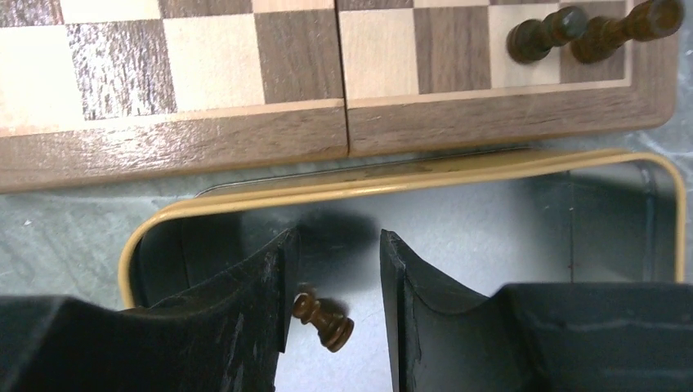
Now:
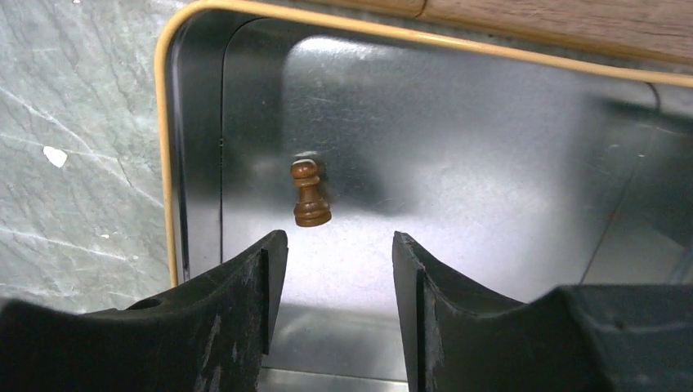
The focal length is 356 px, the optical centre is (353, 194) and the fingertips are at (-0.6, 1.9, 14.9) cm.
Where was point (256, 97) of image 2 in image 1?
[219, 261]
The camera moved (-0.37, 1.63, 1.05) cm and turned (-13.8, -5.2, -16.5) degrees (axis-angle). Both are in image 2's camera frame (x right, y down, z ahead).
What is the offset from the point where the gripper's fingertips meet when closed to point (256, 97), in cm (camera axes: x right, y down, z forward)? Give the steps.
In image 1: (219, 261)
Lens distortion: small
With the camera's turn undone = (219, 261) rotated by (13.8, 5.2, 16.5) degrees = (254, 140)
Disparity in y = 140 - 97 = 43 px
Pixels from centre = 140 - 194 = -54 px
Depth = (focal length * move down - pixels from centre * move ahead) / disparity = (356 * 1.63 - (-54) * 1.05) / 43 = (580.28 - (-56.7)) / 43 = 636.98 / 43 = 14.8 cm
Right of the camera = (x - centre x) * depth / focal length = (256 - 353) * 14.8 / 356 = -4.0 cm
Down from the camera = (y - centre y) * depth / focal length = (97 - 194) * 14.8 / 356 = -4.0 cm
From the fingertips = (right, down, depth) - fingertips = (-4.0, -4.0, 14.8) - (-0.6, 1.9, 14.9) = (-3.4, -5.9, -0.1) cm
Between the fingers? no
